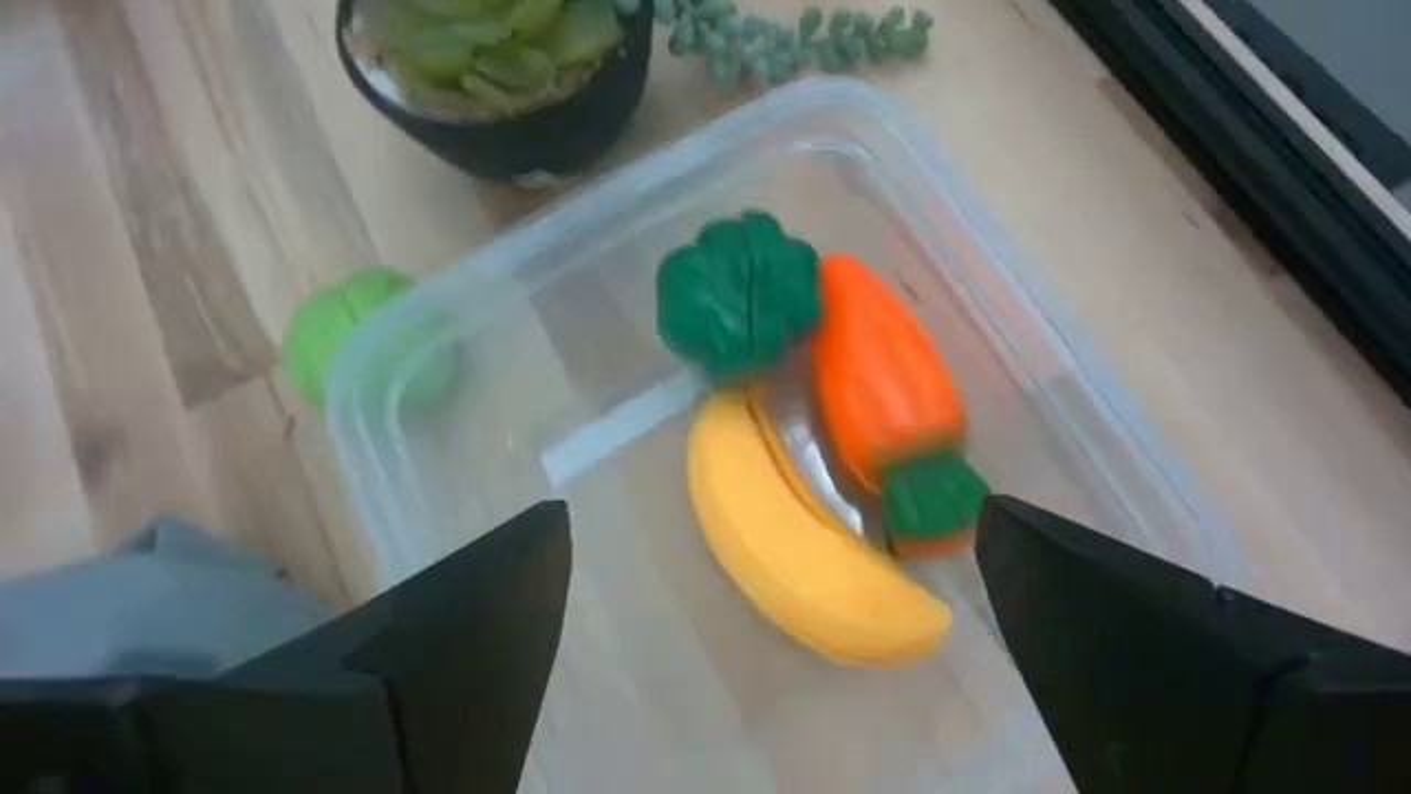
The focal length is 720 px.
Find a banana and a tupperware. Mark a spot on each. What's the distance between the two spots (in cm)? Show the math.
Banana: pixel (799, 554), depth ≈ 19.3 cm
Tupperware: pixel (1059, 473), depth ≈ 22.5 cm
Gap across the image ≈ 8.8 cm
Depth gap = 22.5 − 19.3 = 3.2 cm
Straight-line distance = √(gap across the image² + depth gap²) = √(8.8² + 3.2²) = 9.4 cm
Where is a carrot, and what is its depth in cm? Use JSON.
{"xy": [882, 384], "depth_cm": 19.8}
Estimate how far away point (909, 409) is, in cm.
19.5
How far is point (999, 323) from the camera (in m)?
0.240
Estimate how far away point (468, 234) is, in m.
0.269
